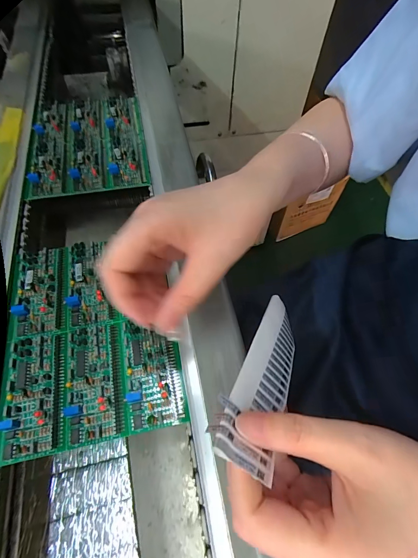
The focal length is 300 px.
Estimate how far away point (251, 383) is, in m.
0.192
